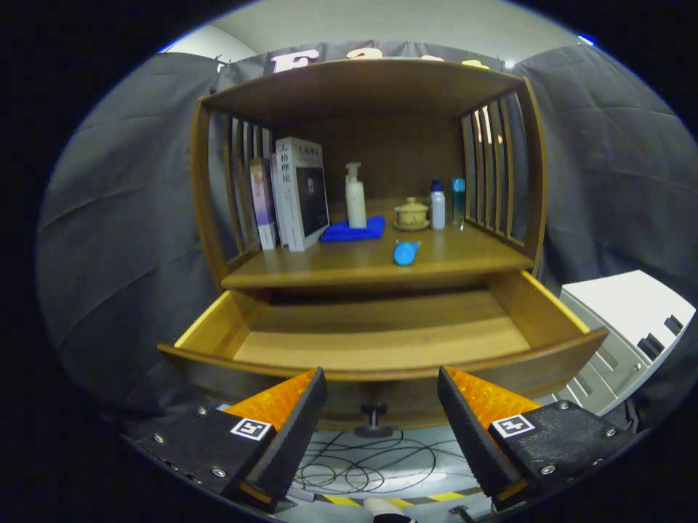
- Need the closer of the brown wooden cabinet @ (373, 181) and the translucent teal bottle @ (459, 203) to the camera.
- The translucent teal bottle.
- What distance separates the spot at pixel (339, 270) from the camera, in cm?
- 35.2 cm.
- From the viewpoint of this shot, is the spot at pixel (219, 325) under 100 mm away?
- No.
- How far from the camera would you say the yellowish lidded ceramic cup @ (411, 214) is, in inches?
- 20.1 in.
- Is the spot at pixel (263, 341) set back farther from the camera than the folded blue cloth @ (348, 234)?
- No.
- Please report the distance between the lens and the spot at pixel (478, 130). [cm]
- 42.1 cm.
